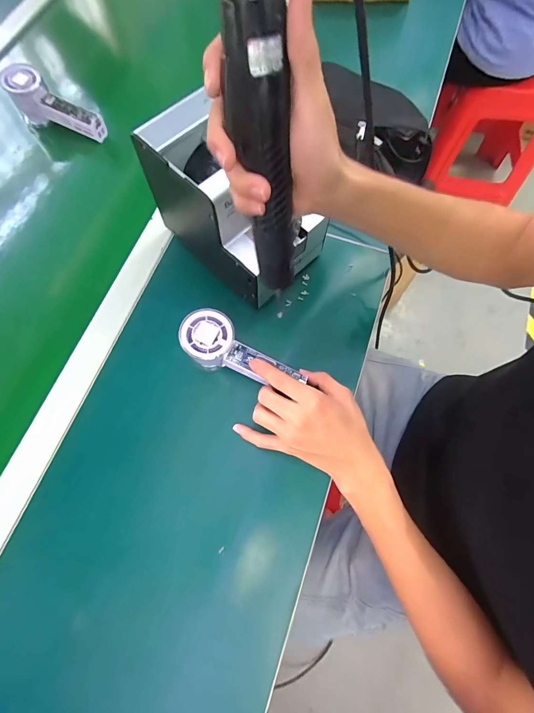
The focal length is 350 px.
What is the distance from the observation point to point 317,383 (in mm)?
389

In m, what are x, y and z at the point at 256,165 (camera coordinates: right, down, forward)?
(-0.007, -0.134, 0.248)

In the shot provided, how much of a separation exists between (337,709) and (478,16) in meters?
1.884

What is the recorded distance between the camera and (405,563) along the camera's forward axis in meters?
0.334

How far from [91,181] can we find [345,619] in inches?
30.27

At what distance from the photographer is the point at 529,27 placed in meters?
0.902

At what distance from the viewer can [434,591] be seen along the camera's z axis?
32.4 centimetres

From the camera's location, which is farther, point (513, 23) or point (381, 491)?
point (513, 23)

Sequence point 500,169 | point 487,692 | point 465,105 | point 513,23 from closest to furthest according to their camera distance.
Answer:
point 487,692 → point 513,23 → point 465,105 → point 500,169

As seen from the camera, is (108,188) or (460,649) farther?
(108,188)

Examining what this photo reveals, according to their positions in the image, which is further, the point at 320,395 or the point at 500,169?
the point at 500,169

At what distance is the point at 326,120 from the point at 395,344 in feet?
3.685

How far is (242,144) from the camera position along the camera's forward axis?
0.778 ft

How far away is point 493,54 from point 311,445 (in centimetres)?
125.9

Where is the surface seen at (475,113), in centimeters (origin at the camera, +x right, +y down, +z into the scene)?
(67.0, -77.9, 111.9)

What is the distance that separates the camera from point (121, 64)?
1.437 metres

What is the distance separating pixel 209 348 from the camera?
373mm

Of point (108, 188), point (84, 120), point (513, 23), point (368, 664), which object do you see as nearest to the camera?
point (84, 120)

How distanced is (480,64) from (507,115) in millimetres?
201

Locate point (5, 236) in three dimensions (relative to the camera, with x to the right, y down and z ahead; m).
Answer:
(-0.372, -0.170, 0.509)

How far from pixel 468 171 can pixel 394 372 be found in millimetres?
1458

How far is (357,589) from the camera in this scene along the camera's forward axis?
469 mm

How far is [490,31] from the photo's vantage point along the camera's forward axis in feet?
3.057
